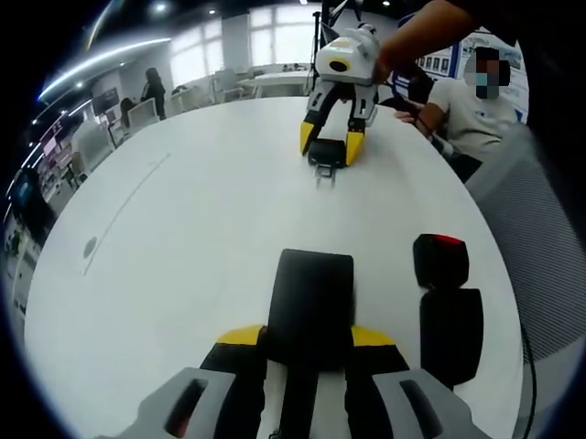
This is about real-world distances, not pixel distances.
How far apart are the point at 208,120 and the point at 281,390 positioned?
62.8 centimetres

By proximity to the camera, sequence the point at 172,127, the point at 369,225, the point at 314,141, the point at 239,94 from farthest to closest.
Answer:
the point at 239,94 > the point at 172,127 > the point at 314,141 > the point at 369,225

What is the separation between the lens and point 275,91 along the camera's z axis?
6.317 feet

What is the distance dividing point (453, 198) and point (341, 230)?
19.6 centimetres

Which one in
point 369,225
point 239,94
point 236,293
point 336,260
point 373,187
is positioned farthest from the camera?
point 239,94

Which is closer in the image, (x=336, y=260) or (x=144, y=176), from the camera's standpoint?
(x=336, y=260)

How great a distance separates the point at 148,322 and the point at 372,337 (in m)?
0.180

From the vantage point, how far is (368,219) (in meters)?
0.191

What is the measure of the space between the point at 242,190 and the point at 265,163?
0.066 m

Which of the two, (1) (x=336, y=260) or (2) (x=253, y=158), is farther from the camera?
(2) (x=253, y=158)

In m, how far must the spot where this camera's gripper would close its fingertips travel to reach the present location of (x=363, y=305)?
0.049

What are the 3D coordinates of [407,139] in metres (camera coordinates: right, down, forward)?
(0.232, -0.208, 0.341)

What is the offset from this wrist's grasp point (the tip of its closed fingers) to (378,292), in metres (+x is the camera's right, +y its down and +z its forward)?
(0.058, -0.012, 0.026)

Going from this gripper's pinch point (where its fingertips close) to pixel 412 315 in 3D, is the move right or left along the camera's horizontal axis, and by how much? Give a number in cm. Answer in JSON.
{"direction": "right", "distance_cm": 8.5}

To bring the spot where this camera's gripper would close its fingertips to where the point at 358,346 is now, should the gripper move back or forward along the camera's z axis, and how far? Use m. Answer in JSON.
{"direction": "back", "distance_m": 0.034}

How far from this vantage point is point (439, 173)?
10.18 inches

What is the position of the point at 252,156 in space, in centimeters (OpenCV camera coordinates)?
(-7.7, -12.0, 27.7)

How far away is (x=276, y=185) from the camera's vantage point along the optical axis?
228 mm

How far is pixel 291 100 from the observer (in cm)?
54.4

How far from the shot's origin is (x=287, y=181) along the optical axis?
23.1cm

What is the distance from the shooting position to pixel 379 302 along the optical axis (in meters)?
0.136

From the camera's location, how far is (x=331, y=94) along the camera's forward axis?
0.787 feet

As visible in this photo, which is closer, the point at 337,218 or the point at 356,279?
the point at 356,279

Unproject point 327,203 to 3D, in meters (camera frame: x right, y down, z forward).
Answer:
(0.028, -0.033, 0.205)

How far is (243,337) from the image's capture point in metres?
0.088

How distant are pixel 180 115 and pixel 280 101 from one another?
1.516 ft

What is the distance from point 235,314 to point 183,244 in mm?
97
